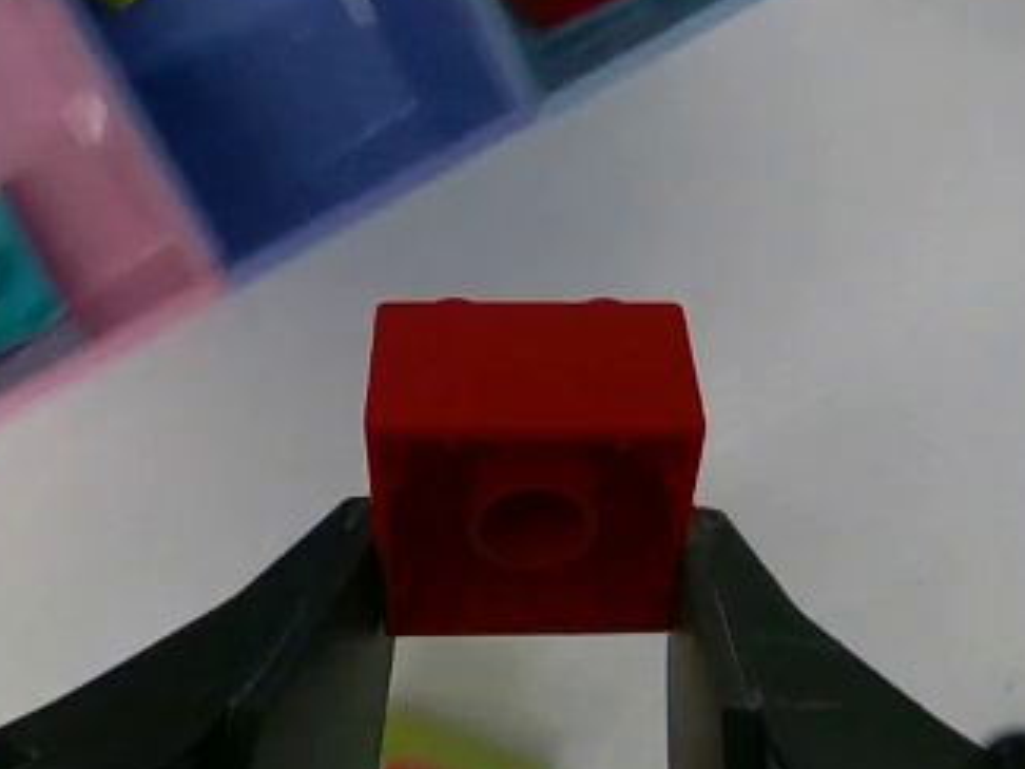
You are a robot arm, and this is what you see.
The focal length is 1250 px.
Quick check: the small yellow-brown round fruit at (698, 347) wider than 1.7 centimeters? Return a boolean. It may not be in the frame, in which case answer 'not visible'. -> not visible
